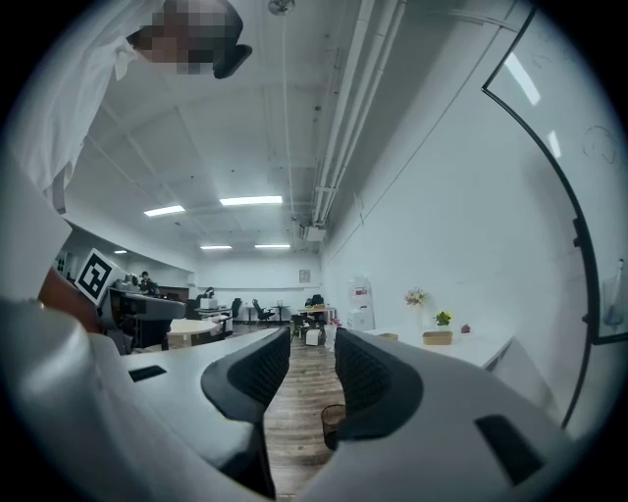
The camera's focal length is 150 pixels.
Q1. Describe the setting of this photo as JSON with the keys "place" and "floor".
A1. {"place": "office or workspace", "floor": "wood-look planks"}

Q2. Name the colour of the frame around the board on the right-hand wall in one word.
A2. Black

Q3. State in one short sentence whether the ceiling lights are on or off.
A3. The ceiling lights are on.

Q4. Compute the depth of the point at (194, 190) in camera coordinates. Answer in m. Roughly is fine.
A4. about 3.0 m

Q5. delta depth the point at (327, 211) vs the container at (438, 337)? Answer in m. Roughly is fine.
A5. about 2.4 m

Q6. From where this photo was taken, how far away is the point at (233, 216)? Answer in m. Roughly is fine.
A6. about 4.2 m

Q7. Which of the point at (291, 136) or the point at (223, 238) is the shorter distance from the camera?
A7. the point at (291, 136)

